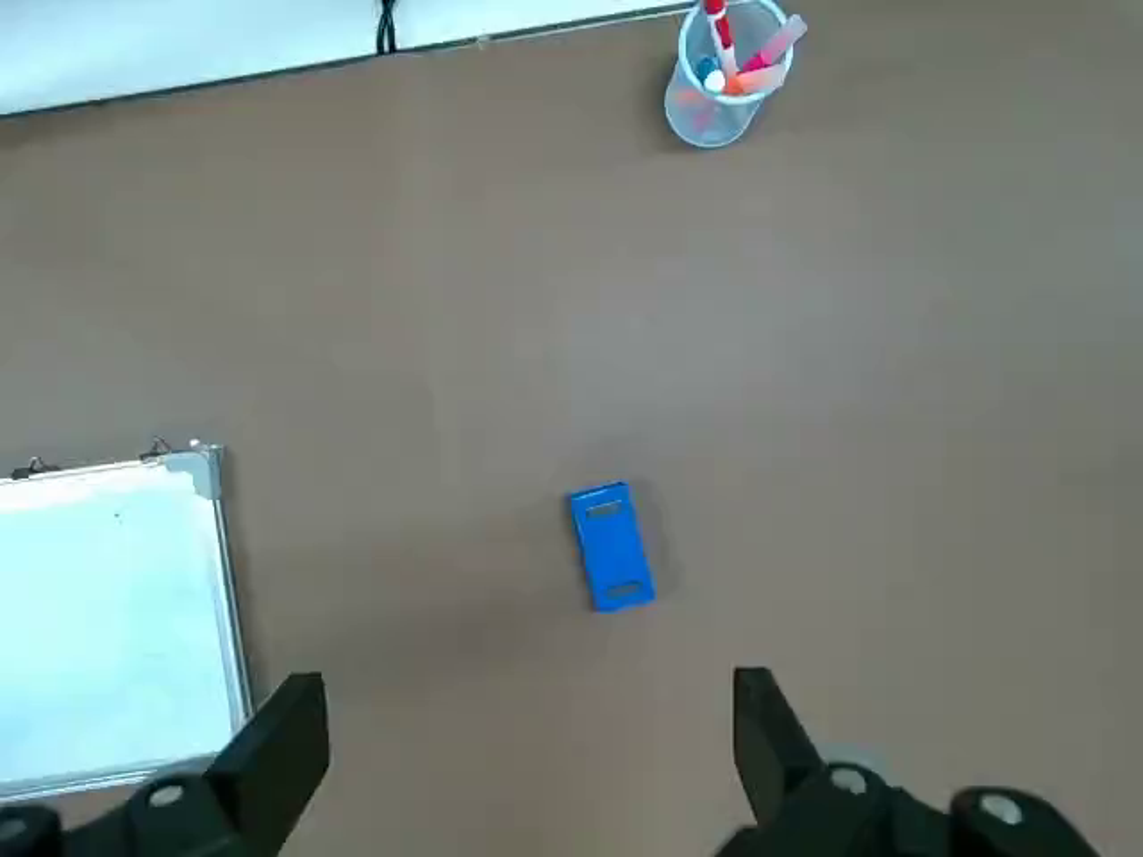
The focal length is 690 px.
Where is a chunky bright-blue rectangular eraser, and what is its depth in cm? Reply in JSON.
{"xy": [620, 581], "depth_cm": 60.6}
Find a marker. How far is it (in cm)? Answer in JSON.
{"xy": [724, 49], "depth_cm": 53.8}
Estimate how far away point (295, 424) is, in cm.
63.6
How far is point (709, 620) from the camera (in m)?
0.636
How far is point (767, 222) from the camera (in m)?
0.631
